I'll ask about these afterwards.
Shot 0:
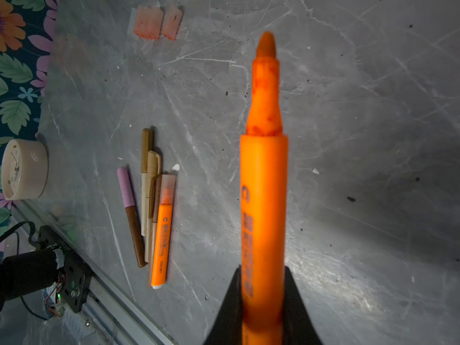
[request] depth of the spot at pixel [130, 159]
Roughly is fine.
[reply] 0.32 m
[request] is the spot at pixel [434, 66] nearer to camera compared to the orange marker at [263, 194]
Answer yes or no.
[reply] No
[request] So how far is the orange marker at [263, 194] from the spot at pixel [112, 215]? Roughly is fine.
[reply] 0.35 m
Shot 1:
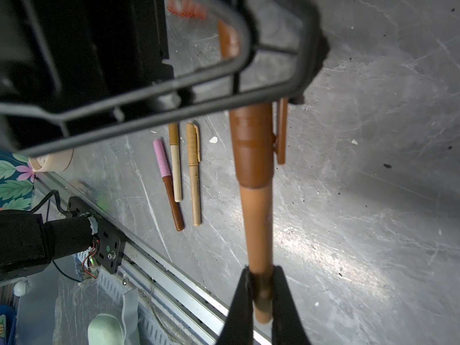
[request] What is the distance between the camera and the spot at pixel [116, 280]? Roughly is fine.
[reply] 0.39 m
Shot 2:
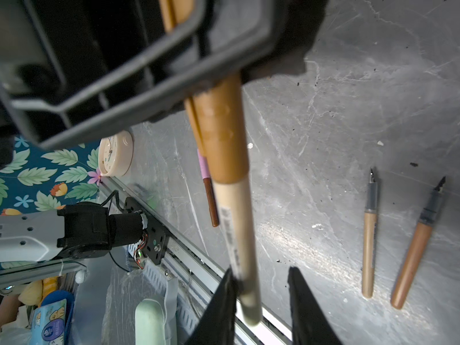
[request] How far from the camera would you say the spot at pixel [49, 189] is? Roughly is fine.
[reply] 0.64 m
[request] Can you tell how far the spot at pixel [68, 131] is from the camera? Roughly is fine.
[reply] 0.06 m
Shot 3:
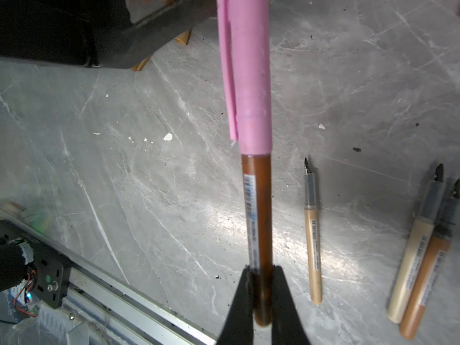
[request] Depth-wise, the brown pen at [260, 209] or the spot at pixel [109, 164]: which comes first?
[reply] The brown pen at [260, 209]
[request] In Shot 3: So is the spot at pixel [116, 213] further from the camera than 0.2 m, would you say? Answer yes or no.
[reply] Yes
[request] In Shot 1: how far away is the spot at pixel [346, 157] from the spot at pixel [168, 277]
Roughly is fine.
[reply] 0.30 m
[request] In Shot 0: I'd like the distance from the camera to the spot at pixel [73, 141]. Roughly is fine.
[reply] 0.43 m
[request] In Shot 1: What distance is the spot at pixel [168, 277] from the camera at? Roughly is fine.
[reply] 0.32 m
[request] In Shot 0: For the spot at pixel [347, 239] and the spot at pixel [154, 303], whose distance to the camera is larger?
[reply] The spot at pixel [154, 303]
